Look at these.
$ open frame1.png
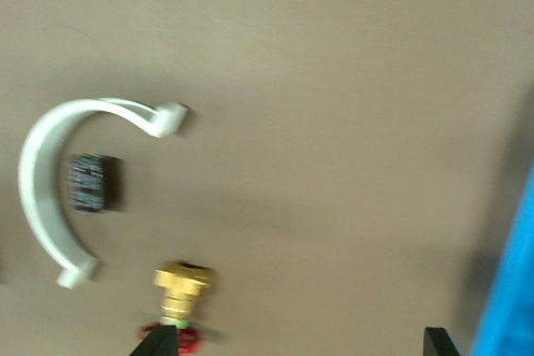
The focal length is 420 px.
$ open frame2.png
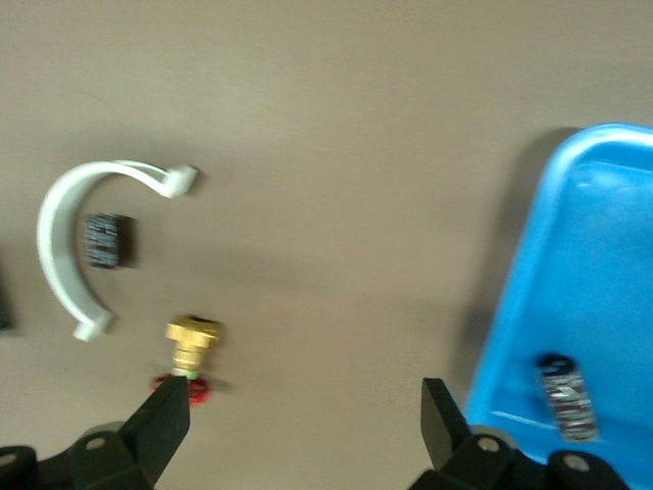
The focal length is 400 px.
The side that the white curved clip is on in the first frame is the left.
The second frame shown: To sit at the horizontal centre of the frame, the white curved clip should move right.
